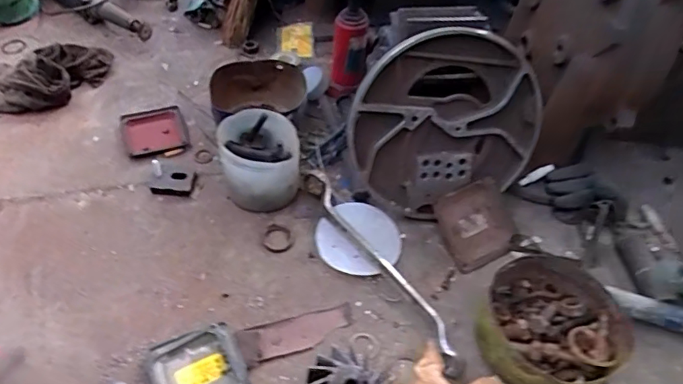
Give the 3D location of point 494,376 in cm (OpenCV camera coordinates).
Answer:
(19.8, 24.1, 68.7)

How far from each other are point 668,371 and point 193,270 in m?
0.693

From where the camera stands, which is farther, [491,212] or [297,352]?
[491,212]

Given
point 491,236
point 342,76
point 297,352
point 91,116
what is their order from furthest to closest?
1. point 342,76
2. point 91,116
3. point 491,236
4. point 297,352

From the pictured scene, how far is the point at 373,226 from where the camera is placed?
33.88 inches

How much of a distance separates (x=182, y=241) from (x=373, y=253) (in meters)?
0.301

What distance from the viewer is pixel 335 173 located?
0.927m

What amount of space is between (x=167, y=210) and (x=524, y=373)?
1.902 ft

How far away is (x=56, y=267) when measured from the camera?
744 millimetres

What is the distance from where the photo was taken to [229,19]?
3.783 ft

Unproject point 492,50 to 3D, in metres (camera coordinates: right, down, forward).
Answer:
(0.223, -0.210, 0.796)

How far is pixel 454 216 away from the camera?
85.5cm

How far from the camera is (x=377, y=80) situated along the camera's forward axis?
771 millimetres

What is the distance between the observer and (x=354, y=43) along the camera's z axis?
98.6 centimetres

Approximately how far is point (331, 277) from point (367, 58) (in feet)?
1.614

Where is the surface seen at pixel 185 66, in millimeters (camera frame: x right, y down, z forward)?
(-337, -270, 1094)

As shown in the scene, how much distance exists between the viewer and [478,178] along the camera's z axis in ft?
2.807

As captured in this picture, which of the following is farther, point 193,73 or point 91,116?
point 193,73

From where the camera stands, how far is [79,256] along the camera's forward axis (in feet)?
2.491

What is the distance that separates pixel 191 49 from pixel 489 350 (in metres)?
0.872

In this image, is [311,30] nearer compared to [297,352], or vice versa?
[297,352]

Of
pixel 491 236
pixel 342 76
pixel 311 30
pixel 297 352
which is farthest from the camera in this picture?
pixel 311 30

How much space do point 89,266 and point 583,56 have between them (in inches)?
31.43
